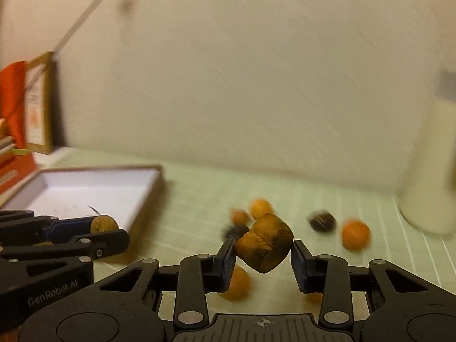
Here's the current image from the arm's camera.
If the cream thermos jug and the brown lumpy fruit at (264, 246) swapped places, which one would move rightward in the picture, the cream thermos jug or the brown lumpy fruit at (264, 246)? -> The brown lumpy fruit.
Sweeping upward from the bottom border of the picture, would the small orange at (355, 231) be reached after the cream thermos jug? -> No.
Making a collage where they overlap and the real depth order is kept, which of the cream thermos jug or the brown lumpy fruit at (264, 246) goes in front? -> The brown lumpy fruit.
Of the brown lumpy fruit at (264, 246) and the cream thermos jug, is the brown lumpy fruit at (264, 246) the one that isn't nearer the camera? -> No.
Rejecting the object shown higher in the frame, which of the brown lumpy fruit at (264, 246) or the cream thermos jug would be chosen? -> The brown lumpy fruit.
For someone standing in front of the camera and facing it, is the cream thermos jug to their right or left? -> Left.
